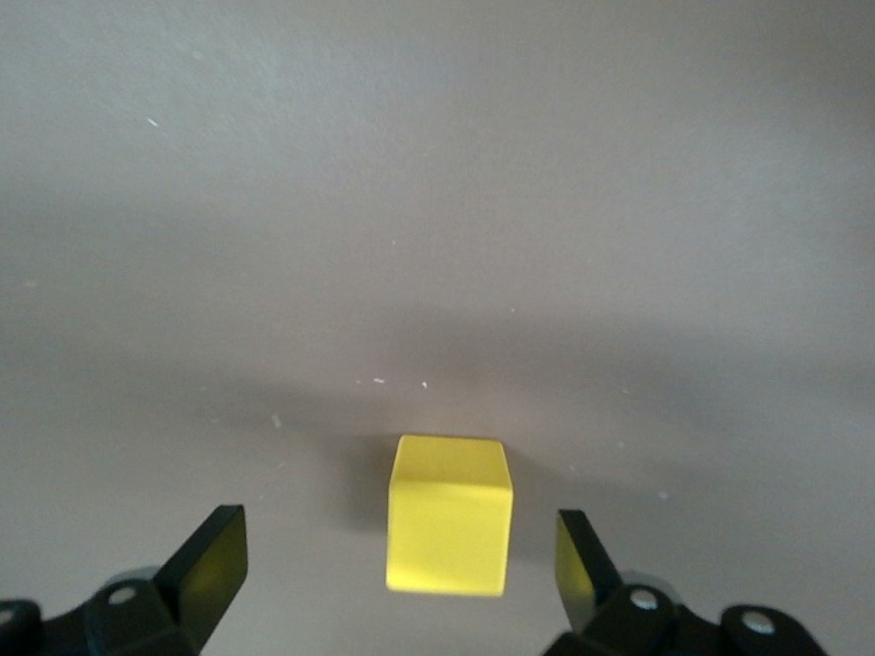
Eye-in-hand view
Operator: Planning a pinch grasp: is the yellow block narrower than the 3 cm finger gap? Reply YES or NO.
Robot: NO
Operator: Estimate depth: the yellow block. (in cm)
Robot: 20.8 cm
